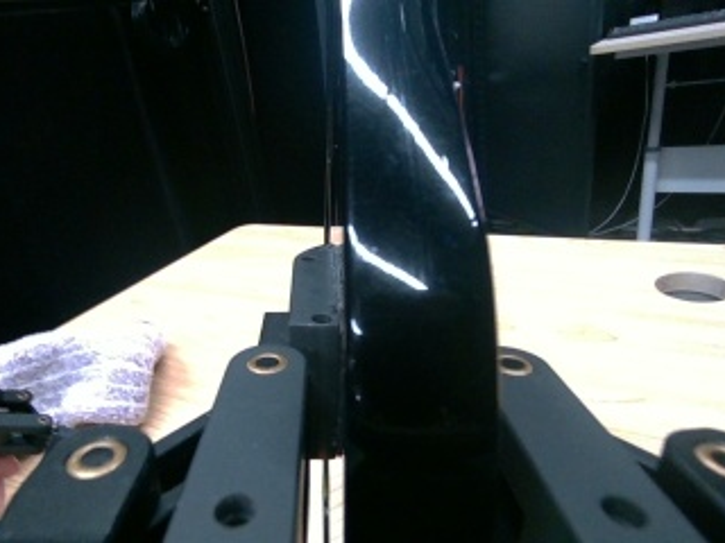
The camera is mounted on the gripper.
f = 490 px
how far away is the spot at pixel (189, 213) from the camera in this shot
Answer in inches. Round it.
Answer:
56
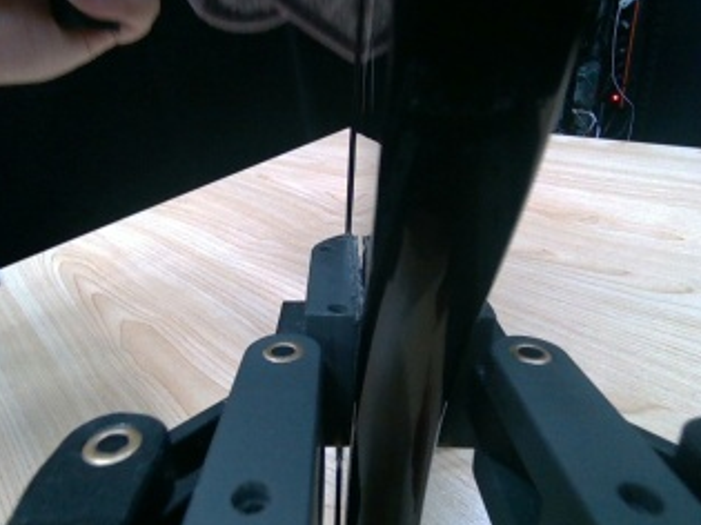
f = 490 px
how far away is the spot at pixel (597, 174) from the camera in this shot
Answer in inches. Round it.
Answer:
17
